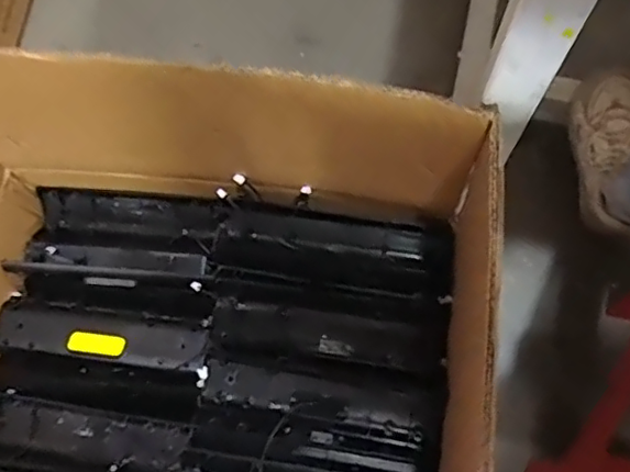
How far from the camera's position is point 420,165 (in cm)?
59.2

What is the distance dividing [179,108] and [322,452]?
0.372 m

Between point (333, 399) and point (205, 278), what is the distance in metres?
0.204

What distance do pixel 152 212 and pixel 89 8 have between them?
1.748ft

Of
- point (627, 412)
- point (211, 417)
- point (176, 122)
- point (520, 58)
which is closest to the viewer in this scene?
point (520, 58)

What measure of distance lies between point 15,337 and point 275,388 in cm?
31.2

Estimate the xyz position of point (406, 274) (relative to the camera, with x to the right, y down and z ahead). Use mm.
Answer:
(102, 44, 715)

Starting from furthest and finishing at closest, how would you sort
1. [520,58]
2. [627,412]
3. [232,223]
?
[627,412] > [232,223] > [520,58]

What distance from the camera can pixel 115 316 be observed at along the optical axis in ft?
2.531

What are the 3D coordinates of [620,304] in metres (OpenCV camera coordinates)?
(0.451, 0.102, 0.930)

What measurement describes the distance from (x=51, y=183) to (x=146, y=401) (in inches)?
11.48

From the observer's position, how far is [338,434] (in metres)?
0.668

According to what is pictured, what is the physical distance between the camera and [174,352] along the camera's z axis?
2.445 feet

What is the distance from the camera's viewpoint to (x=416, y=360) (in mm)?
687

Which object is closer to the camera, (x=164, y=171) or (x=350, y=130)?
(x=350, y=130)

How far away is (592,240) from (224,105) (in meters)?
0.658

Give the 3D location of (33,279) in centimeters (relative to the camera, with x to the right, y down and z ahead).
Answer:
(-34.3, 5.3, 80.7)

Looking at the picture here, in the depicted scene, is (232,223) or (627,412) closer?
(232,223)

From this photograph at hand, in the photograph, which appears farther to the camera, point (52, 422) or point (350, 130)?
point (52, 422)

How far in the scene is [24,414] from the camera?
2.406ft

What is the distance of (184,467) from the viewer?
68.3cm

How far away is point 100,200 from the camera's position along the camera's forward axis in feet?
2.702

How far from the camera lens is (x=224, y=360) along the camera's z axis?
67.6 cm
